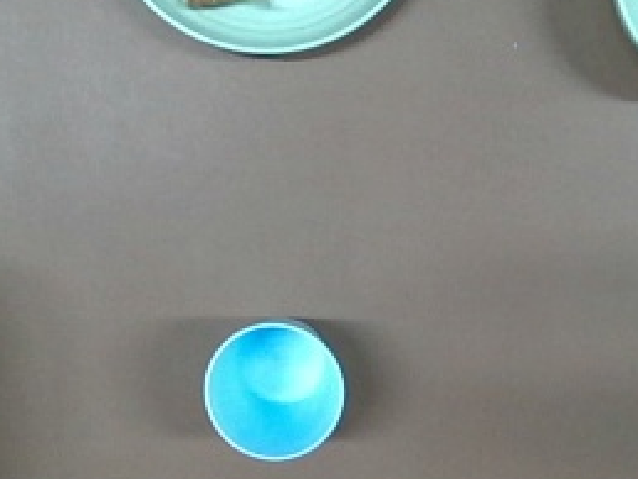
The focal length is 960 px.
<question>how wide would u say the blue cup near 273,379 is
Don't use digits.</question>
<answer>Eight centimetres.</answer>
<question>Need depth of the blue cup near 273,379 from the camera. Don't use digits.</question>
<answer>Sixty centimetres.</answer>
